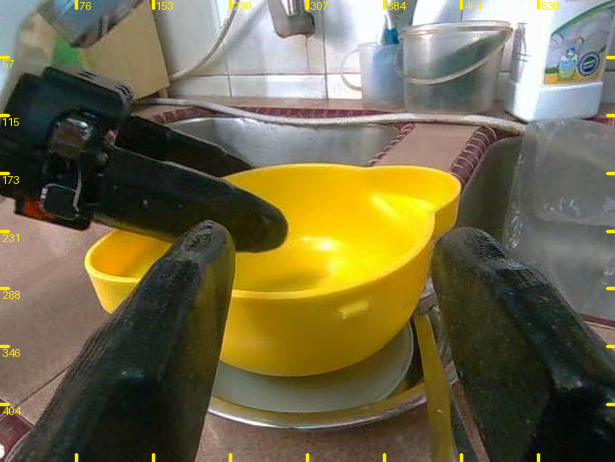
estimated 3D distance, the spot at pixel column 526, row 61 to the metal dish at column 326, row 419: 43 centimetres
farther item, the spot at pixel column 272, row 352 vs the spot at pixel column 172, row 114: the spot at pixel column 172, row 114
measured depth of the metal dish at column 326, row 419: 14 centimetres
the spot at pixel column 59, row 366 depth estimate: 20 centimetres
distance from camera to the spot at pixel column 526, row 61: 43 centimetres
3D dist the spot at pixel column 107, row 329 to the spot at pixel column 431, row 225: 13 centimetres
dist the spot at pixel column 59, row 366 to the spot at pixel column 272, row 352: 13 centimetres
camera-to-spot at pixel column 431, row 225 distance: 16 centimetres
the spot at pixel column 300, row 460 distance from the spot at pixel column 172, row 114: 64 centimetres
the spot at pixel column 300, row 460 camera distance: 15 centimetres
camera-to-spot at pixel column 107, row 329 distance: 6 centimetres
